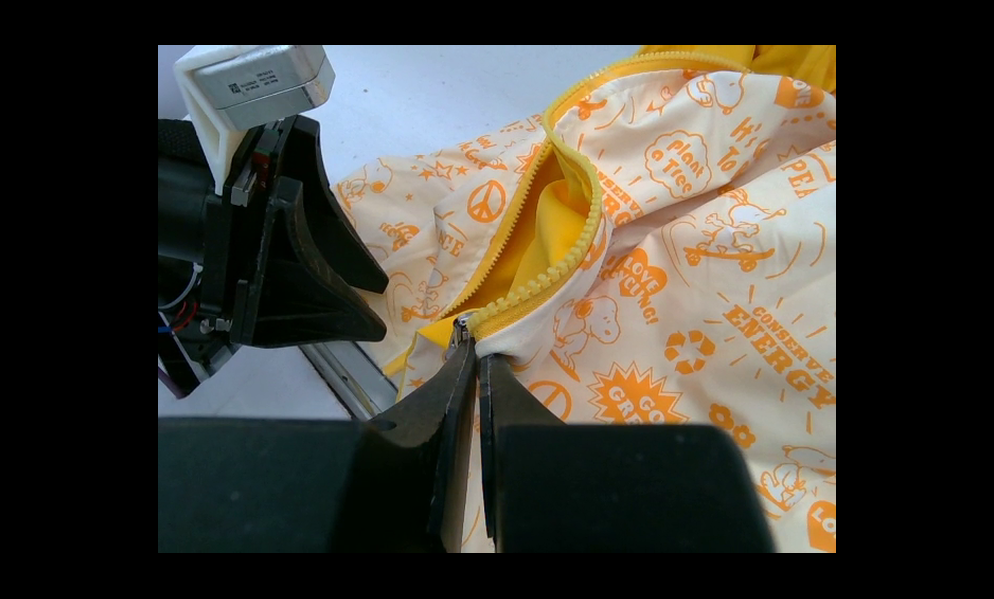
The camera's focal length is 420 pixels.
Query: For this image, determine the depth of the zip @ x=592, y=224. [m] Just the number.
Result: 0.142
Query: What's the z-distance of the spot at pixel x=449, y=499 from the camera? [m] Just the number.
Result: 0.062
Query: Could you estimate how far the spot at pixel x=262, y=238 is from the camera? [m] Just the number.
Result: 0.197
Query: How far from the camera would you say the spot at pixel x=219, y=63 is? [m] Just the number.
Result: 0.153
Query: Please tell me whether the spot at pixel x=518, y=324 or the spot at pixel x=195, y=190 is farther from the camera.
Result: spot at pixel x=195, y=190
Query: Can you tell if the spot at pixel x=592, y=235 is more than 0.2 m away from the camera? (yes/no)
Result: No.
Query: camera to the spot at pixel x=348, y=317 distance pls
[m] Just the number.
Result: 0.253
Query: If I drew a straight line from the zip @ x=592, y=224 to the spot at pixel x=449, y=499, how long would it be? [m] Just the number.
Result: 0.106
